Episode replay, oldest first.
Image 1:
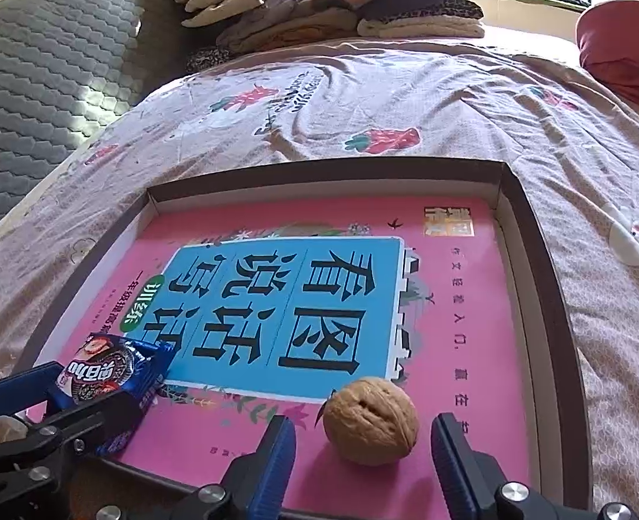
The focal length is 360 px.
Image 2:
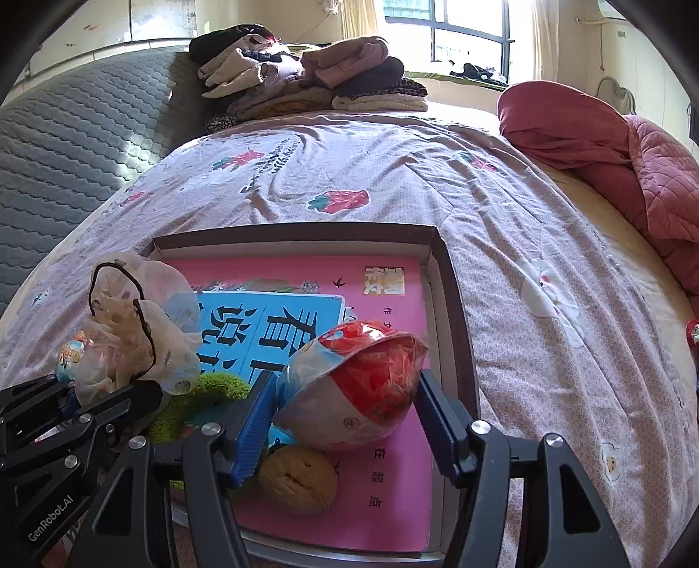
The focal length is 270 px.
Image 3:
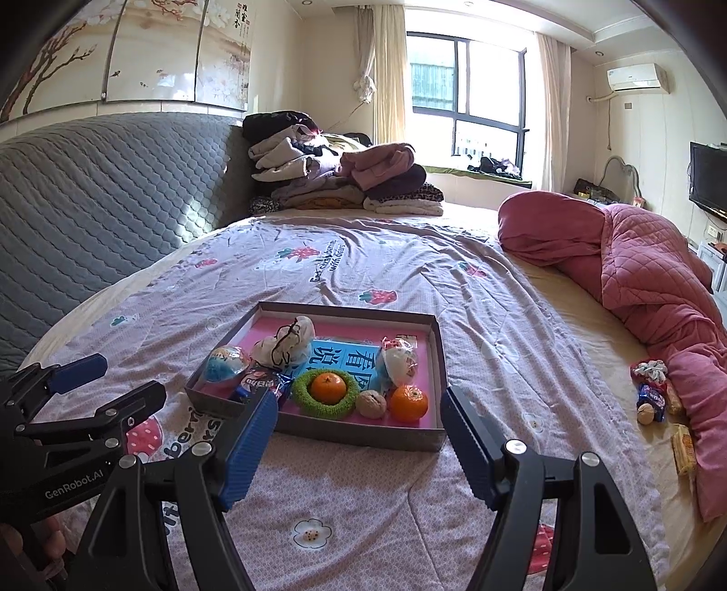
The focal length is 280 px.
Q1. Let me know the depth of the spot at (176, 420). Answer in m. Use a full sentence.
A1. As far as I can tell, the spot at (176, 420) is 0.271 m from the camera.

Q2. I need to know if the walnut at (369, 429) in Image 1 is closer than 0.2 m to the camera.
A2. Yes.

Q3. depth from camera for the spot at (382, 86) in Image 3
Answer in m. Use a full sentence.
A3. The picture puts the spot at (382, 86) in Image 3 at a depth of 1.965 m.

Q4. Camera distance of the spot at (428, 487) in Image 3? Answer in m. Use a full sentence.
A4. The camera sees the spot at (428, 487) in Image 3 at a depth of 0.222 m.

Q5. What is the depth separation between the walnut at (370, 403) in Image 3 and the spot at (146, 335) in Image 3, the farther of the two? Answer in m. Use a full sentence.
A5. The spot at (146, 335) in Image 3 is more remote from the camera than the walnut at (370, 403) in Image 3 by 0.127 m.

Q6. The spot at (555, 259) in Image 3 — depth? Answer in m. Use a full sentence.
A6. Measured from the camera, the spot at (555, 259) in Image 3 is 0.684 m away.

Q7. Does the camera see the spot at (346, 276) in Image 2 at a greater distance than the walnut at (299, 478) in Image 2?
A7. Yes.

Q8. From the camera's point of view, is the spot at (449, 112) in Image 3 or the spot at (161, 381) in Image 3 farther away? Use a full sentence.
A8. Of the two, the spot at (161, 381) in Image 3 and the spot at (449, 112) in Image 3, the farther is the spot at (449, 112) in Image 3.

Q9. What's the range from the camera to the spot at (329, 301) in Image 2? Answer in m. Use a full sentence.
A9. The distance from the camera to the spot at (329, 301) in Image 2 is 0.197 m.

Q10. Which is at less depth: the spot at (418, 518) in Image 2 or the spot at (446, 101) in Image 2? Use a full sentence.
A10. Depth-wise, of the spot at (418, 518) in Image 2 and the spot at (446, 101) in Image 2, the nearer is the spot at (418, 518) in Image 2.

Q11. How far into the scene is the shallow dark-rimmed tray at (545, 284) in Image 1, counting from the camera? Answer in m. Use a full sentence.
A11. Along the camera's viewing axis, the shallow dark-rimmed tray at (545, 284) in Image 1 is 0.145 m out.

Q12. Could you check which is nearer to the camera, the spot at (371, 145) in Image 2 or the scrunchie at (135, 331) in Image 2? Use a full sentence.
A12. Comparing how far the spot at (371, 145) in Image 2 and the scrunchie at (135, 331) in Image 2 are from the camera, the nearer is the scrunchie at (135, 331) in Image 2.

